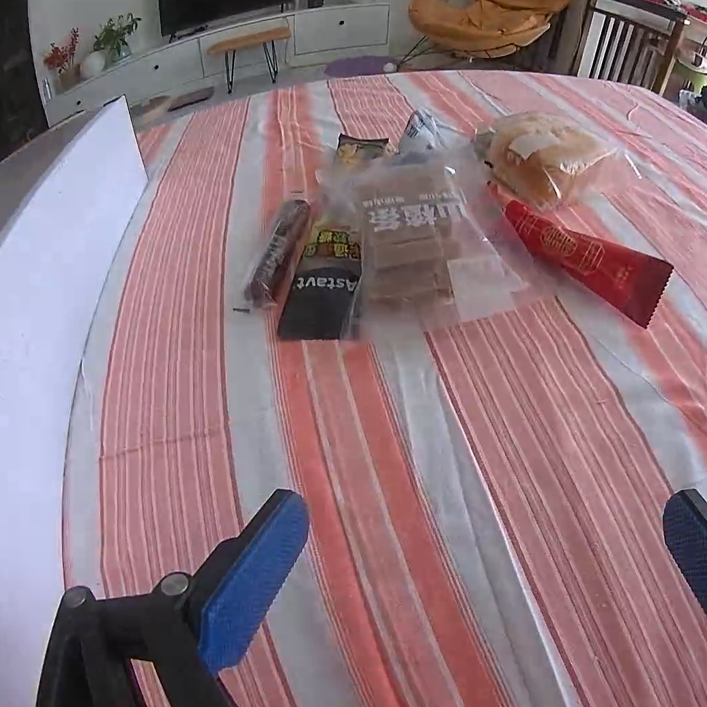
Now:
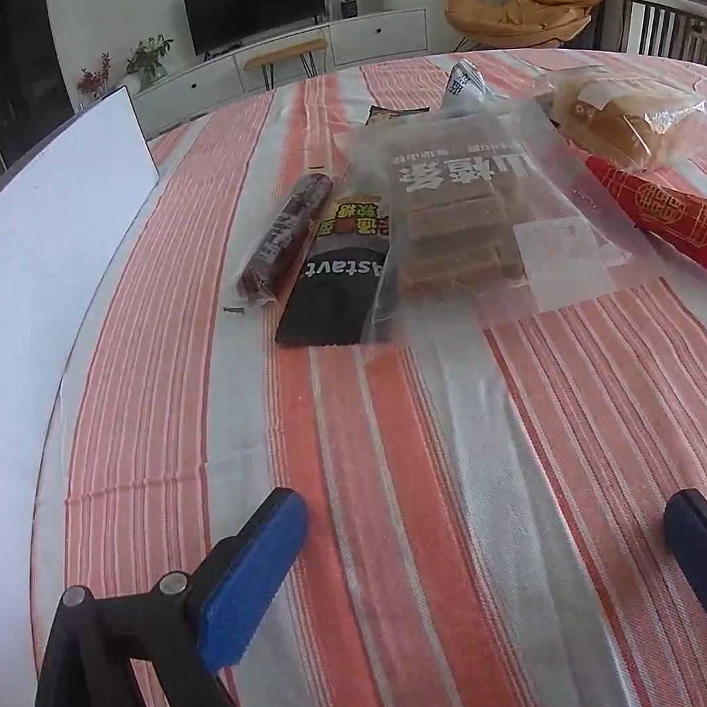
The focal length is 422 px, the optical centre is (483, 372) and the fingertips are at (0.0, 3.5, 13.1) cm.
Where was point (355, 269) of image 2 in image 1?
[334, 284]
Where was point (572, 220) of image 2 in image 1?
[488, 257]
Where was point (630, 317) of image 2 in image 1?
[527, 326]
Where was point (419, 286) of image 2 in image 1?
[380, 300]
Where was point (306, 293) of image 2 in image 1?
[298, 302]
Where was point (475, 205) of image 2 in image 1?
[421, 244]
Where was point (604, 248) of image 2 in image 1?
[510, 278]
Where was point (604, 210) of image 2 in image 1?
[513, 249]
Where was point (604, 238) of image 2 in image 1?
[511, 271]
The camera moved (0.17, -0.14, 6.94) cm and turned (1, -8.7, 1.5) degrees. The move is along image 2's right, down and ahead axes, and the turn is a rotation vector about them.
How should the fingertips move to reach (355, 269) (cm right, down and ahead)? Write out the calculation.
In image 1: (334, 284)
Lens distortion: too large to triangulate
Estimated depth ≈ 15.8 cm
Right of the camera ≈ -5.1 cm
Down from the camera ≈ -4.1 cm
From the fingertips = (right, down, depth) − fingertips = (-5.1, -4.1, 15.8) − (0.0, 3.5, 13.1) = (-5.1, -7.6, 2.7) cm
Between the fingers? no
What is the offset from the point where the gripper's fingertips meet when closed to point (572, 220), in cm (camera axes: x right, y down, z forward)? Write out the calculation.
In image 1: (488, 257)
Lens distortion: too large to triangulate
Estimated depth ≈ 14.5 cm
Right of the camera ≈ 3.3 cm
Down from the camera ≈ -5.6 cm
From the fingertips = (right, down, depth) − fingertips = (3.3, -5.6, 14.5) − (0.0, 3.5, 13.1) = (3.3, -9.1, 1.4) cm
Between the fingers? no
